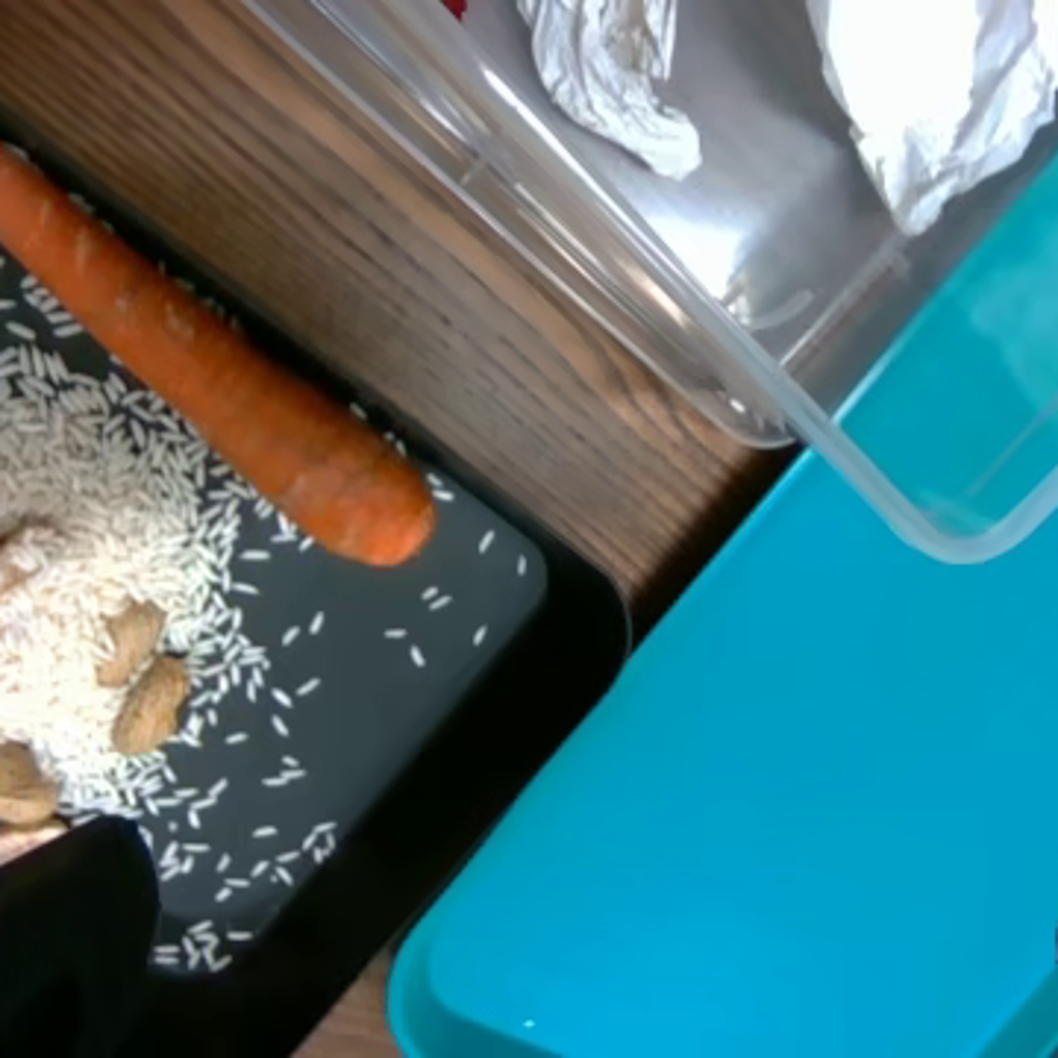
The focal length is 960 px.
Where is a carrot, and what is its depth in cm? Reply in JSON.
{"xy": [298, 445], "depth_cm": 21.3}
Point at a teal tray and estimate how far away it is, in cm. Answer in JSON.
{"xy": [762, 883], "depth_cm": 34.2}
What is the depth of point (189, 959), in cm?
27.5
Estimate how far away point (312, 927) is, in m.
0.275
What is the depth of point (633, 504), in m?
0.277
